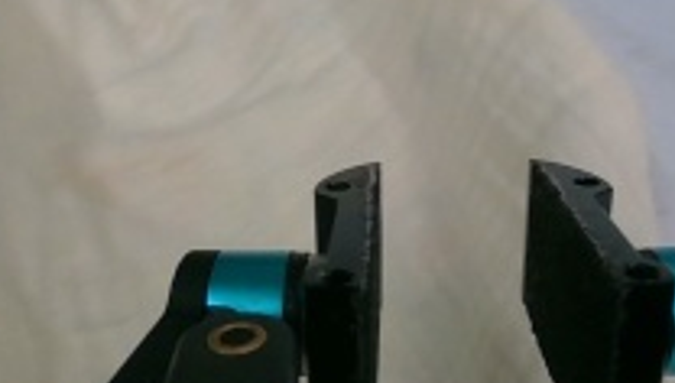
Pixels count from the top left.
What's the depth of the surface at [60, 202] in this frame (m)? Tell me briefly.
0.188 m or so.
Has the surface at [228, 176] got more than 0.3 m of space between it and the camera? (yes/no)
No
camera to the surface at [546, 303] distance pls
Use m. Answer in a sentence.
The depth is 0.093 m.
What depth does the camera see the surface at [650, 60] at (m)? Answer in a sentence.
I'd say 0.180 m.
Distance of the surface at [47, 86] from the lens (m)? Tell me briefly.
Approximately 0.205 m.
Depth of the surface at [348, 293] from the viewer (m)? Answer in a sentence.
It's about 0.074 m away.
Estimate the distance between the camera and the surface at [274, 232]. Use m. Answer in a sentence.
Its depth is about 0.174 m.
